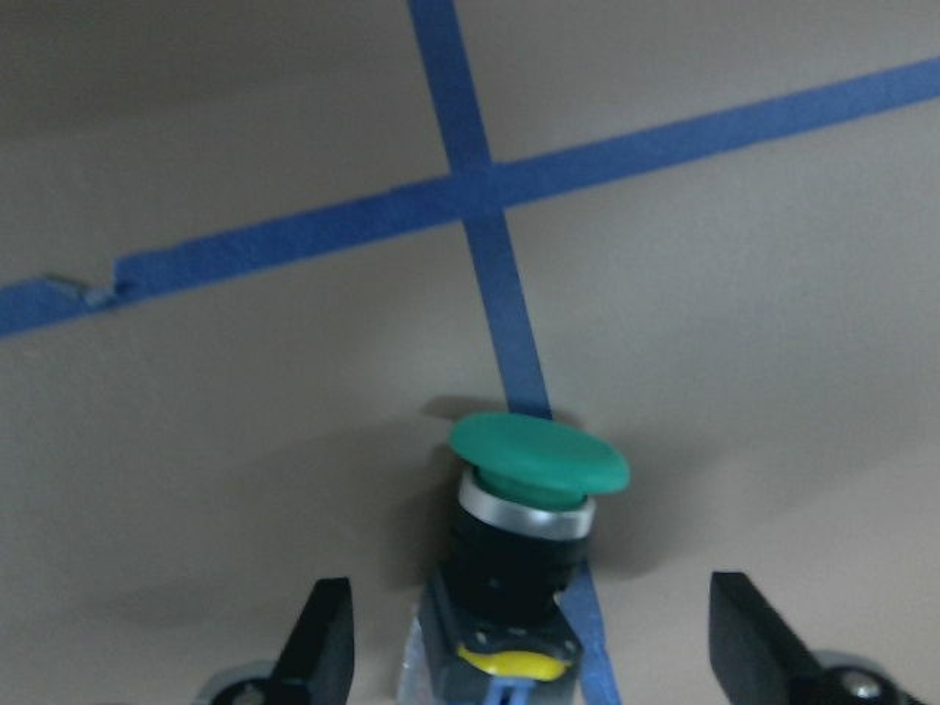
Length of the green cap near (539, 463)? In m, please. A rough figure will do. Digits only.

0.04

I want to know how far the green cap near (539, 463) is from the camera. In m, please. A rough figure will do. Digits only.

0.14

